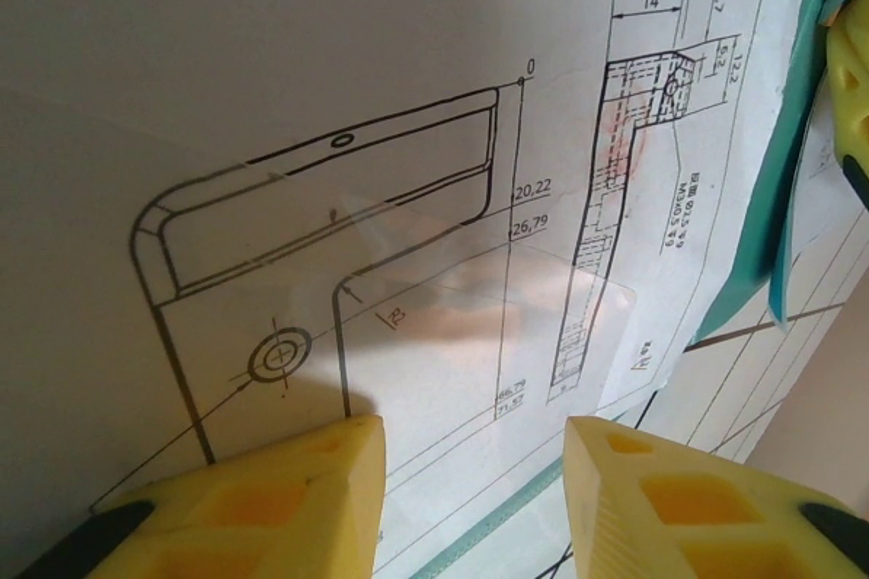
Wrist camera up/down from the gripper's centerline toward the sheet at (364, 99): up
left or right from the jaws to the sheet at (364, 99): left
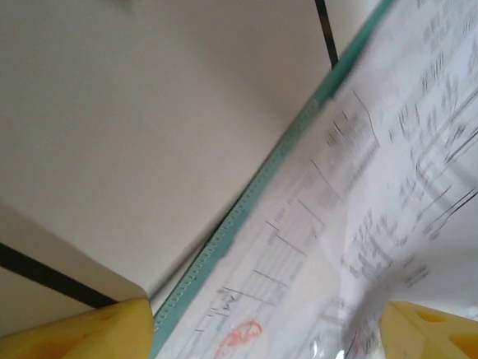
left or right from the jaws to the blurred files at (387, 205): right
